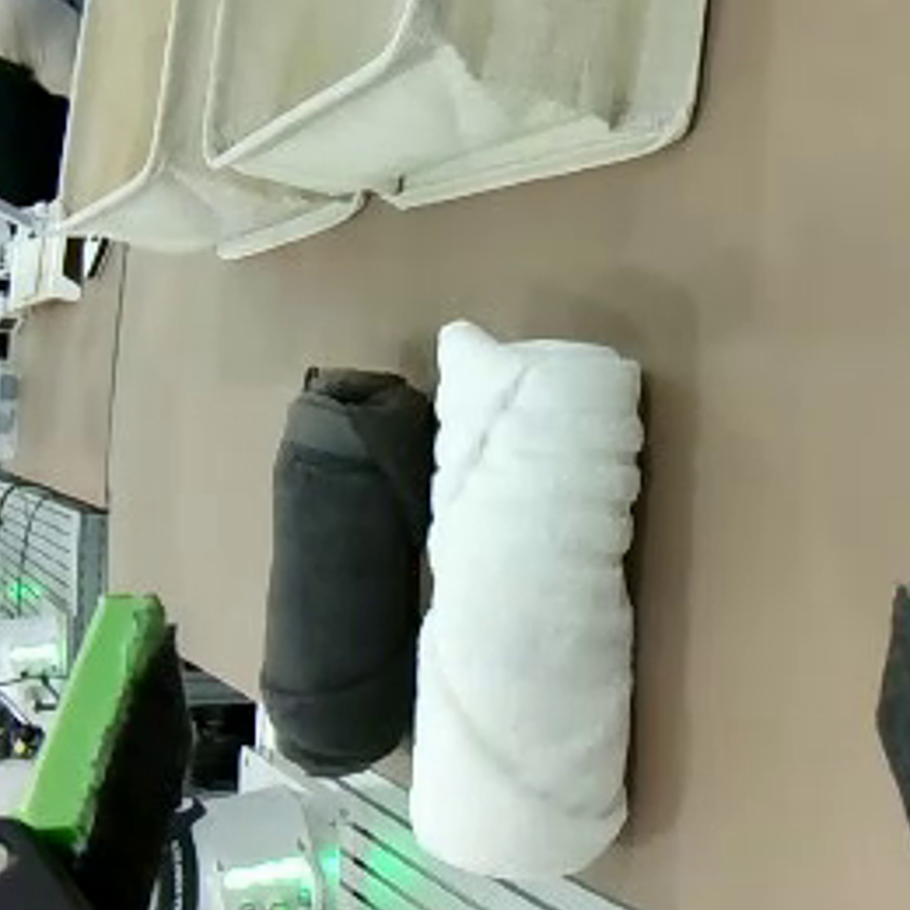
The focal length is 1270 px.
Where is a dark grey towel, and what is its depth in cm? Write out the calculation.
Location: (355, 463)
Endpoints: (330, 775), (360, 374)
Apparent span = sqrt((360 - 330)^2 + (775 - 374)^2) = 402 px
Physical span: about 21.0 cm
Depth = focal length * physical span / apparent span = 1270 * 21.0 / 402 = 66.3 cm
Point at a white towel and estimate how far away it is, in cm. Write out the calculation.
Location: (526, 635)
Endpoints: (514, 877), (542, 346)
Apparent span = sqrt((542 - 514)^2 + (877 - 346)^2) = 532 px
Physical span: about 20.6 cm
Depth = focal length * physical span / apparent span = 1270 * 20.6 / 532 = 49.2 cm
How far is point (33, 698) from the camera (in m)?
2.212
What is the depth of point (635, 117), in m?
0.510
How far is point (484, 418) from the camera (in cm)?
48.2
